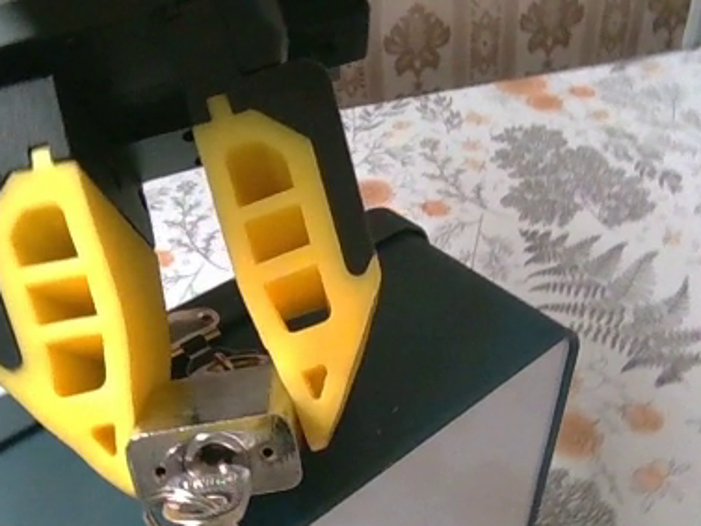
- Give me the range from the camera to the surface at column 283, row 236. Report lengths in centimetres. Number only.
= 13.3
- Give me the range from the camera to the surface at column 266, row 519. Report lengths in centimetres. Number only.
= 15.1
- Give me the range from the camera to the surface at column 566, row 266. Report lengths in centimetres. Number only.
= 47.7
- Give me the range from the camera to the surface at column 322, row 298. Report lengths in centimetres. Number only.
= 13.7
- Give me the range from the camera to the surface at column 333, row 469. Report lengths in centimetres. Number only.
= 16.0
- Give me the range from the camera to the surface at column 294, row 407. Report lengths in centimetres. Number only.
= 13.4
